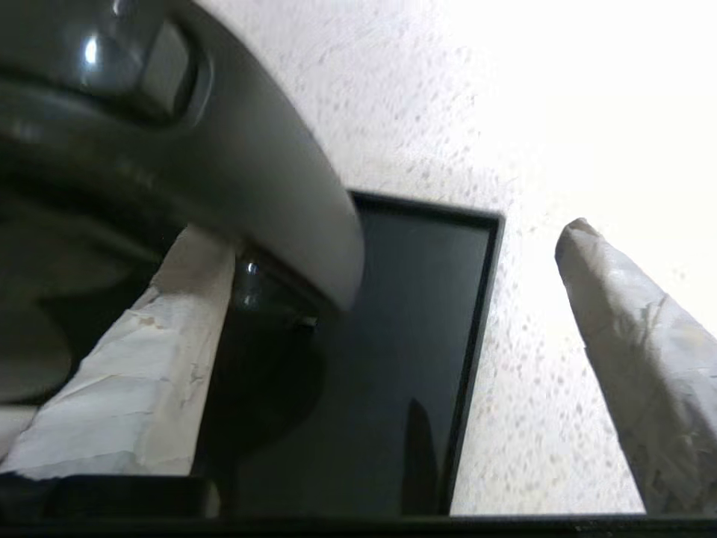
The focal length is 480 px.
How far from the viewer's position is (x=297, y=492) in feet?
0.819

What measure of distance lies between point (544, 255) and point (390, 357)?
0.336 ft

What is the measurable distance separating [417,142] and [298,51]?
0.113 m

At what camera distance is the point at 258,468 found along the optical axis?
255mm

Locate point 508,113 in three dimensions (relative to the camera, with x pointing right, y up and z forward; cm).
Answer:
(9.3, 9.5, 29.4)

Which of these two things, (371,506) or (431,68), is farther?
(431,68)

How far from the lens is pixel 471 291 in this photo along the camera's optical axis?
0.262m

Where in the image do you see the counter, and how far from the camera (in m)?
(533, 374), 0.250 m

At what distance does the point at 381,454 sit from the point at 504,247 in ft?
0.435

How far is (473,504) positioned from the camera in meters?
0.239

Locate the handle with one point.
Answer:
[168, 72]

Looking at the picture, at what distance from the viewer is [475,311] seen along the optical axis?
10.27 inches

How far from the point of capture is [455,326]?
258 mm

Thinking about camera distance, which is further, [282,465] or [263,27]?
[263,27]

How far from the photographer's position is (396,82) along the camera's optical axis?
0.313 metres

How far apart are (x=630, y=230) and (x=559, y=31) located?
0.466 feet

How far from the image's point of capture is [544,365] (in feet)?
0.821

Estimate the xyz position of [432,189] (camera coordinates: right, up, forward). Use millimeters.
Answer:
(44, 48, 288)
